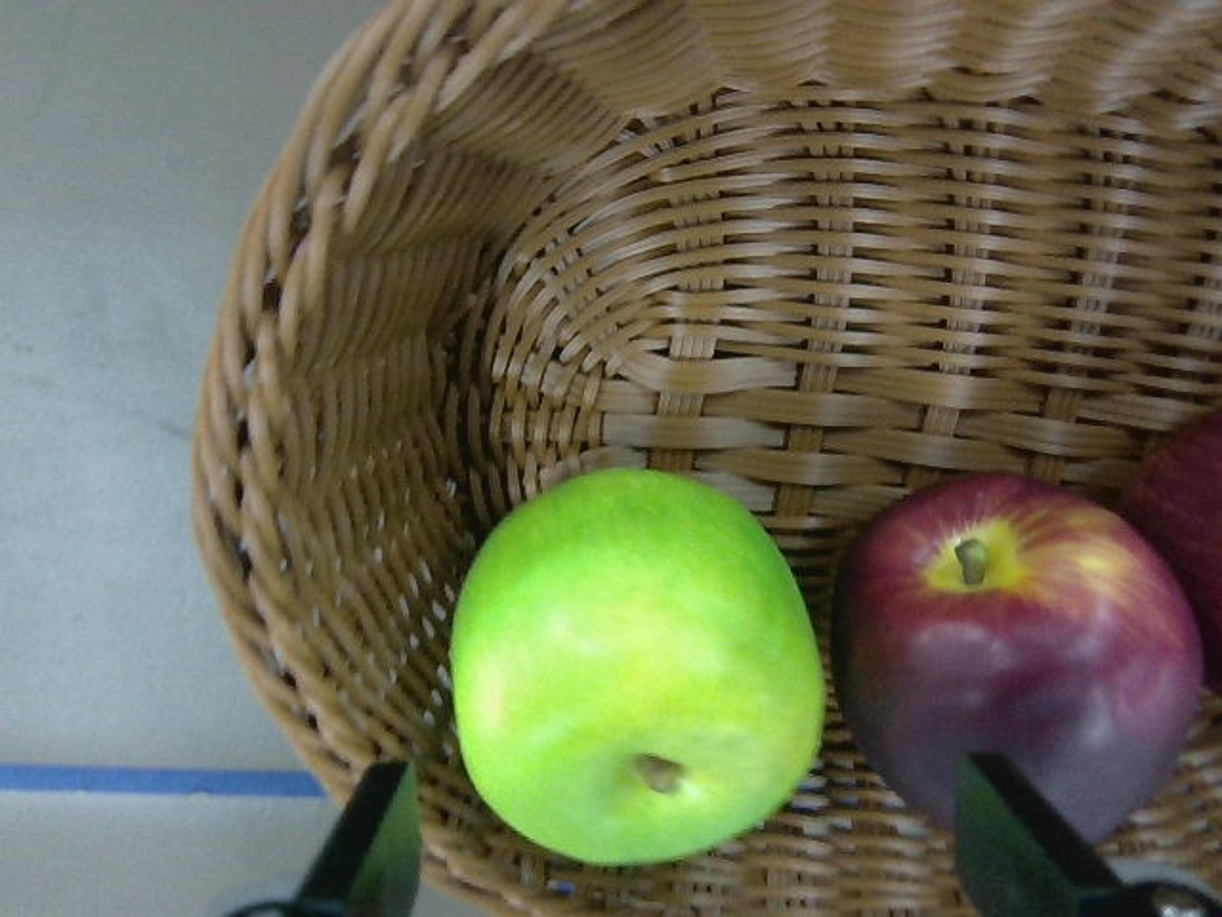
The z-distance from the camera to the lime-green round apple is 17.0 centimeters.
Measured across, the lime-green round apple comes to 7.7 centimeters.
